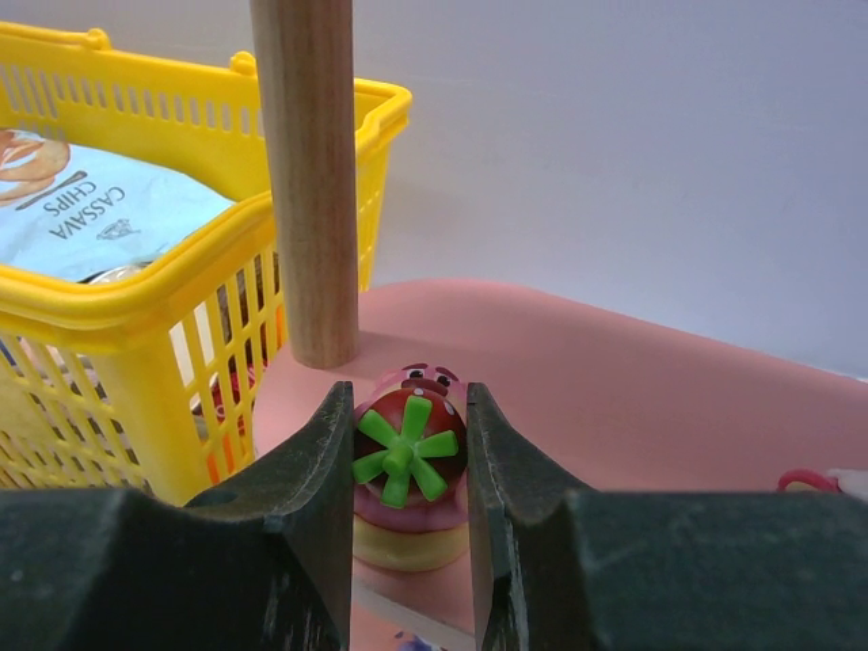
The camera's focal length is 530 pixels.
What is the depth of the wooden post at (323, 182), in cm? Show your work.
True size ≈ 3.0 cm
Edge pixels: (271, 185), (359, 180)
Apparent size = √((359 - 271)² + (185 - 180)²) = 88 px
Distance from the camera = focal length × true size / apparent size = 530 × 3.0 / 88 = 18.1 cm
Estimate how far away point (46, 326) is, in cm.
18.1
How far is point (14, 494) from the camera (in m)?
0.035
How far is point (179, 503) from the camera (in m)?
0.283
